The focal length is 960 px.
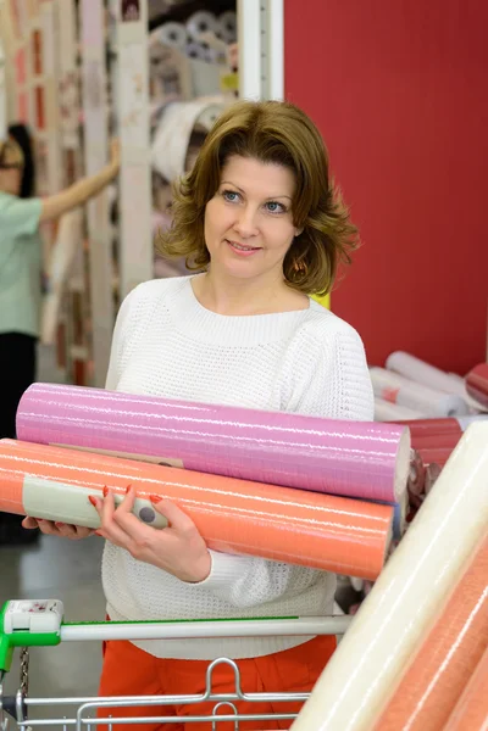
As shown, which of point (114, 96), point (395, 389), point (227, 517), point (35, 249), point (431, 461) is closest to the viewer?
point (227, 517)

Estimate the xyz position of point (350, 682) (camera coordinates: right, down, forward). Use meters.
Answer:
(0.11, 0.32, 0.96)

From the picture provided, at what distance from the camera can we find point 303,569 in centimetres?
142

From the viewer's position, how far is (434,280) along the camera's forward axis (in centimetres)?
305

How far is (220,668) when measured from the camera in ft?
4.53

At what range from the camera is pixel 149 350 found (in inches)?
59.9

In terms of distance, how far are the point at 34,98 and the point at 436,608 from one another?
6.63 metres

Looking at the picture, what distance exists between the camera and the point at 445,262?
305 cm

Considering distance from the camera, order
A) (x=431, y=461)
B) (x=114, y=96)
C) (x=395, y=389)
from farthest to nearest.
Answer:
(x=114, y=96) > (x=395, y=389) > (x=431, y=461)

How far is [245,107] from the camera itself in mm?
1449

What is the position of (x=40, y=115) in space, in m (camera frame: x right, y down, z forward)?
(-1.47, -1.82, 6.93)

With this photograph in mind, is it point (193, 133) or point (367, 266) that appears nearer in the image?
point (367, 266)

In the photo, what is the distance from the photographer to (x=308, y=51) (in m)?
2.51

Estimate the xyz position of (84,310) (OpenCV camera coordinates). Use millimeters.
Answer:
(-1054, -368, 6332)

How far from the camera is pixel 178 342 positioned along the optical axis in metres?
1.50

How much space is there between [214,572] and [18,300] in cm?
319

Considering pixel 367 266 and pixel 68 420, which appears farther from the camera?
pixel 367 266

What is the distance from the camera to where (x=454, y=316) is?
3.12 meters

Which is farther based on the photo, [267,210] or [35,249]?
[35,249]

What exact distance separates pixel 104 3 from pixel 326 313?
4.18 meters

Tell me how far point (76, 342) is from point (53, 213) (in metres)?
2.58

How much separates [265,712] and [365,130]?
186 centimetres

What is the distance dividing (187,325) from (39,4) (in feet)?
19.4
